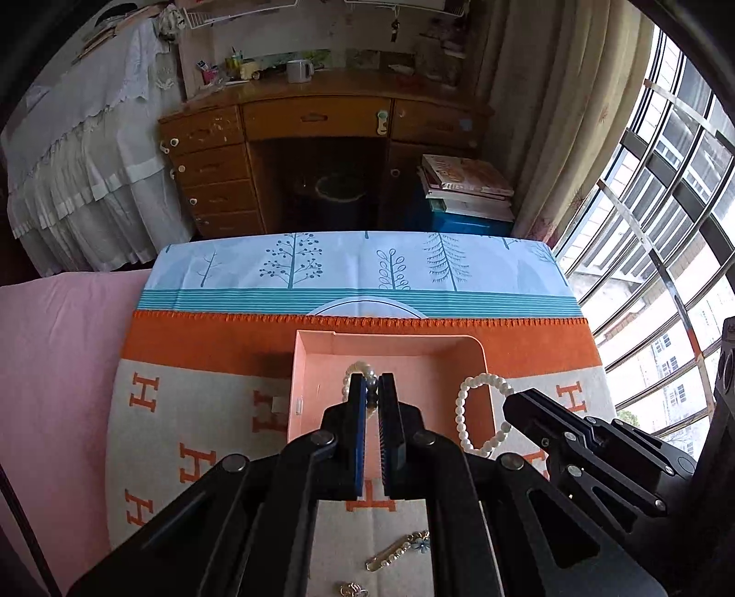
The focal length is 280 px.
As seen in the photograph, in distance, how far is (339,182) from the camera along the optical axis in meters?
1.186

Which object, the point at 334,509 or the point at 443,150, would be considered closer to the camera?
the point at 334,509

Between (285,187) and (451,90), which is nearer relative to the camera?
(451,90)

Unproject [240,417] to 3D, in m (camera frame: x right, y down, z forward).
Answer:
(-0.127, 0.107, 0.251)

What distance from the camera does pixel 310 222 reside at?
49.31 inches

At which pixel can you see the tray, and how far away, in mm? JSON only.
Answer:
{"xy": [321, 348], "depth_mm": 280}

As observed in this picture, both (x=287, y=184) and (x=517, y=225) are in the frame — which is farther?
(x=287, y=184)

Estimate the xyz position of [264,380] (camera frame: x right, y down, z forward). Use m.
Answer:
(-0.105, 0.072, 0.275)

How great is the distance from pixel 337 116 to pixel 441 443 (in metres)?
0.954

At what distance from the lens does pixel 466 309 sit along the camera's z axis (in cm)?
33.7

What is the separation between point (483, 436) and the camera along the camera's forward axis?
226 millimetres

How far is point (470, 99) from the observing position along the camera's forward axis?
29.35 inches

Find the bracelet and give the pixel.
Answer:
(477, 413)

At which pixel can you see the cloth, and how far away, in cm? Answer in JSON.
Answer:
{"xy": [349, 262], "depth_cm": 36.7}

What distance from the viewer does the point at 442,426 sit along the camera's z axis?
253 millimetres

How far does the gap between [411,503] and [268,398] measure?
0.571 ft

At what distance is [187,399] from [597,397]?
0.506 m

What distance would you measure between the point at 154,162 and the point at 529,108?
1348 mm

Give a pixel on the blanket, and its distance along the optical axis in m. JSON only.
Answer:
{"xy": [193, 413], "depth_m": 0.247}

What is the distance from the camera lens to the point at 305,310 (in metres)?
0.325

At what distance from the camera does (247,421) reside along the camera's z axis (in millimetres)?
250
